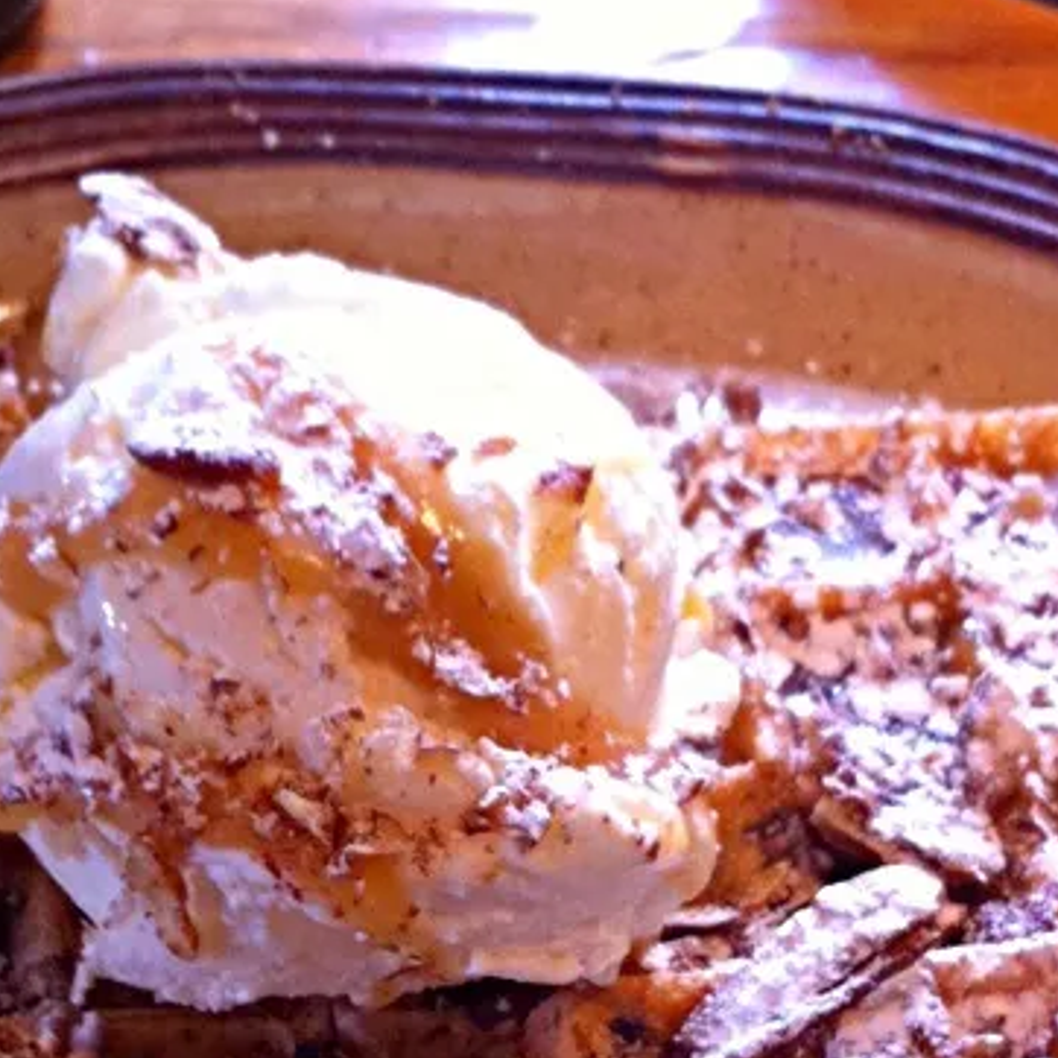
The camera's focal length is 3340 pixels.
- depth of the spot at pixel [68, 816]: 29 centimetres
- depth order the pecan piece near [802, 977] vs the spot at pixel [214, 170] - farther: The spot at pixel [214, 170]
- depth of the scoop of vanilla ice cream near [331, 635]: 28 centimetres
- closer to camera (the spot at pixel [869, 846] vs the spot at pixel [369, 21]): The spot at pixel [869, 846]
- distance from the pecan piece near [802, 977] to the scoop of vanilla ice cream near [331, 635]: 5 centimetres
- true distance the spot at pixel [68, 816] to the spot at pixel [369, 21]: 18 centimetres
